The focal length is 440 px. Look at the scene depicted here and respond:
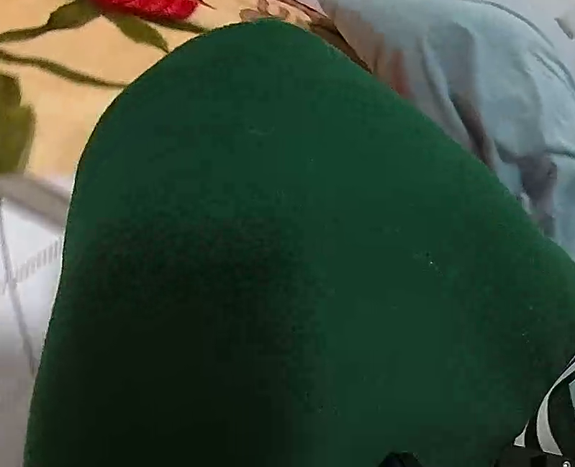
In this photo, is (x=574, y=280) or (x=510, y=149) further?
(x=510, y=149)

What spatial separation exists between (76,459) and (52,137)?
0.837 feet

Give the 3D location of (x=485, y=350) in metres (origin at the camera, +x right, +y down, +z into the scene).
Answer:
(0.059, 0.031, 0.118)

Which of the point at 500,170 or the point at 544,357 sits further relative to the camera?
the point at 500,170

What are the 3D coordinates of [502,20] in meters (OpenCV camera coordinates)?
(0.289, -0.300, 0.496)

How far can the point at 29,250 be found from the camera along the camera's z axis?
0.211 metres

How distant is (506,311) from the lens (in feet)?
0.407

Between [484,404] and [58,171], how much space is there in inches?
10.16

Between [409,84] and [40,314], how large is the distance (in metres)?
0.501

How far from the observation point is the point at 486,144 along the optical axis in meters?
0.515

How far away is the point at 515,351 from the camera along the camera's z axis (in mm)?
125

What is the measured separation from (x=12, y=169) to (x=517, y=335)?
0.269 m

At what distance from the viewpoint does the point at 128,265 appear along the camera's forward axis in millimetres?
74

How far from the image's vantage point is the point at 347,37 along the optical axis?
0.582 metres

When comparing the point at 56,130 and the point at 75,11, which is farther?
the point at 75,11

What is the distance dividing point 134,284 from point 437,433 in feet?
0.280

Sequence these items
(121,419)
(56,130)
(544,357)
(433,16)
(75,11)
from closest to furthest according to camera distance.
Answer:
(121,419) → (544,357) → (56,130) → (75,11) → (433,16)

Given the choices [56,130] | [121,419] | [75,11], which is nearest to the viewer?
[121,419]

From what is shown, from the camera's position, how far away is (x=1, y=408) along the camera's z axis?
160mm

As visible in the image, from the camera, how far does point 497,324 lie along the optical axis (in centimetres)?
12.2

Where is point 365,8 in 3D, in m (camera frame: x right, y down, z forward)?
(0.109, -0.304, 0.532)

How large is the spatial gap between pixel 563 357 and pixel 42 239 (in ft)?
0.838

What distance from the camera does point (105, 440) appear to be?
2.46 inches
